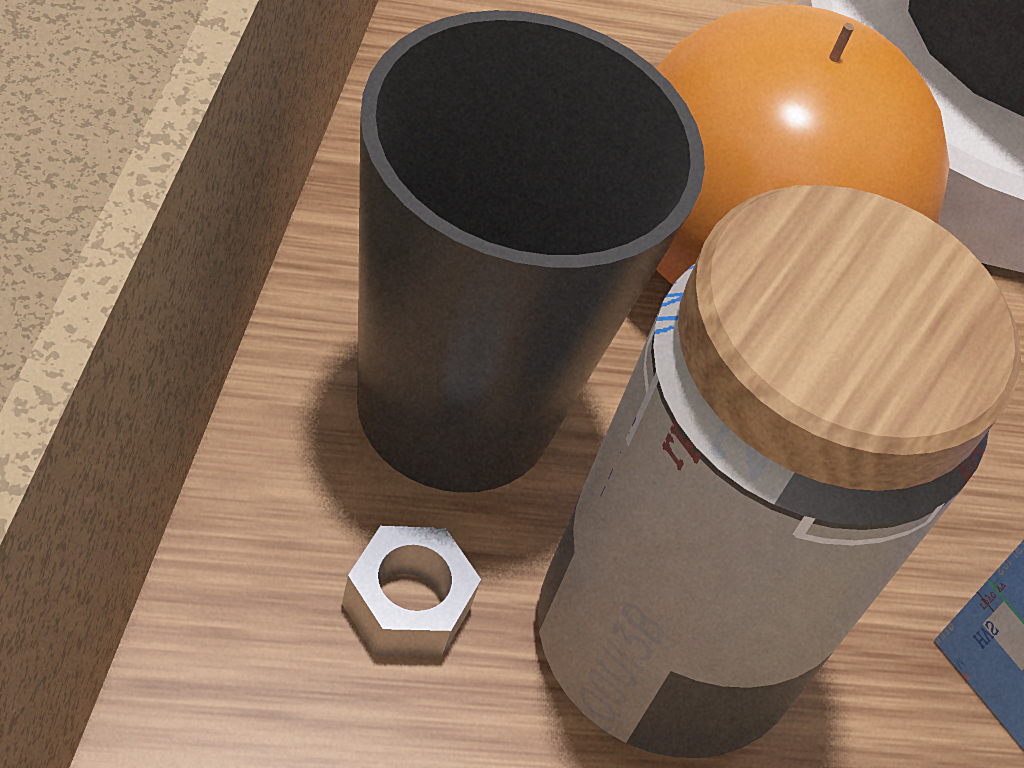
A ruler laid along the cup near (x=519, y=178) would read about 11 centimetres.
For the jar near (x=772, y=464), the width is 6 centimetres.
The real width of the nut near (x=421, y=561) is roughly 3 centimetres.
The true width of the cup near (x=519, y=178) is 6 centimetres.
